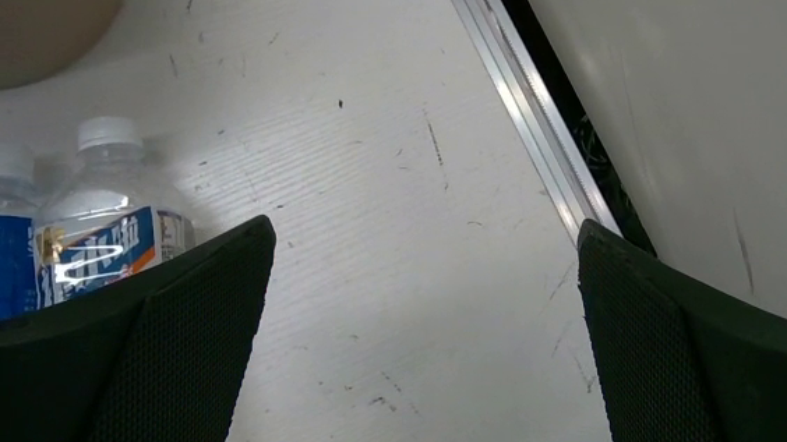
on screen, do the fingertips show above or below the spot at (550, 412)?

above

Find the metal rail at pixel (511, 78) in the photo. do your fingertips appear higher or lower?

lower

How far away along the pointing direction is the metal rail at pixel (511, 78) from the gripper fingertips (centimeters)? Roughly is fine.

21 cm

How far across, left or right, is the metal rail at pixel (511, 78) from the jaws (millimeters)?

right by 50 mm

